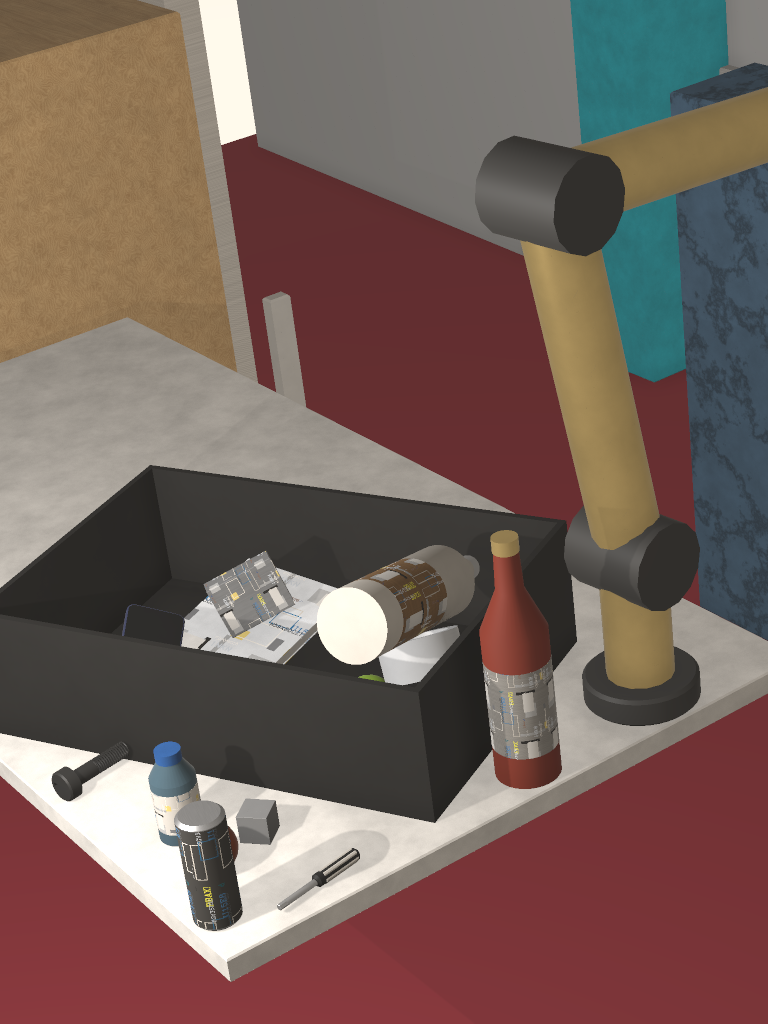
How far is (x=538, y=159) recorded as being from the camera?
7.435ft

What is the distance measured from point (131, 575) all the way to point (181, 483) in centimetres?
13.8

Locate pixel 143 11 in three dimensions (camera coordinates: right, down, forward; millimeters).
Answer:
(-424, -882, 3952)

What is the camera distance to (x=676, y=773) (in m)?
4.057

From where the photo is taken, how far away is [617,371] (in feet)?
7.852

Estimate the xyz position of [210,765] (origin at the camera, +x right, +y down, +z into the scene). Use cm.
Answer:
(-20.1, 29.3, 259.4)

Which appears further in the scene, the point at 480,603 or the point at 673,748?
the point at 673,748

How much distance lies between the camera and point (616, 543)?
8.225 ft

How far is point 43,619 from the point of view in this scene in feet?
9.138

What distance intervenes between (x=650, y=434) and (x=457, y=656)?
290.0 centimetres

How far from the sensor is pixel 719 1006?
348.9 cm

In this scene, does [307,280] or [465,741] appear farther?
[307,280]

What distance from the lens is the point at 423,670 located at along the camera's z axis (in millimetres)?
2564

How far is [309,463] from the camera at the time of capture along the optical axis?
10.857 feet

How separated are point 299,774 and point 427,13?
4243 millimetres

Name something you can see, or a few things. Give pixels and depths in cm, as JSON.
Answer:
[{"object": "bolt", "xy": [75, 778], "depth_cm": 257.6}, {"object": "box", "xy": [249, 594], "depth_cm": 276.2}]

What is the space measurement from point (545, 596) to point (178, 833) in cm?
59.4

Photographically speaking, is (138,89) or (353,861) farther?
(138,89)
